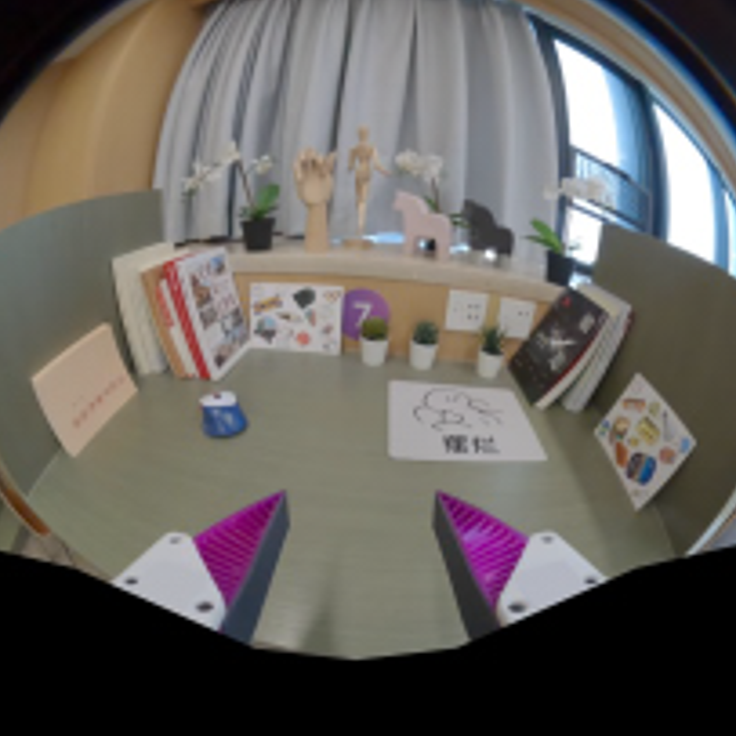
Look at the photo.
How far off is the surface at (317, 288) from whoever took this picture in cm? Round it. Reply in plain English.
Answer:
Somewhere near 65 cm.
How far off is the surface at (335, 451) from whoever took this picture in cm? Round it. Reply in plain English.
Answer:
Somewhere near 44 cm.
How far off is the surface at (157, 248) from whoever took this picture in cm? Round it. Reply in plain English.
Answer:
Somewhere near 55 cm.
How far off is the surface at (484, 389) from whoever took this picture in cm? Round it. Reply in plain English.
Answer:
Somewhere near 61 cm.
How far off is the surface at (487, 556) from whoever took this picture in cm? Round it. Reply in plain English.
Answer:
Somewhere near 9 cm.
